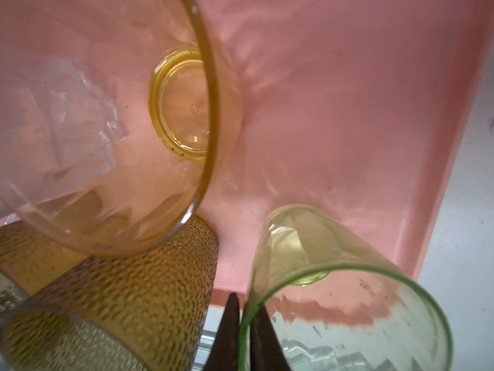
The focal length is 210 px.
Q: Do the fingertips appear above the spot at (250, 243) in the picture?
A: no
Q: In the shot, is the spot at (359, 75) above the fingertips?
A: yes
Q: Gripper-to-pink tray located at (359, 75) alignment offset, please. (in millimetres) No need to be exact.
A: 65 to the right; 87 up
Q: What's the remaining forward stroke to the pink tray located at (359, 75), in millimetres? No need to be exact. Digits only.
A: 68
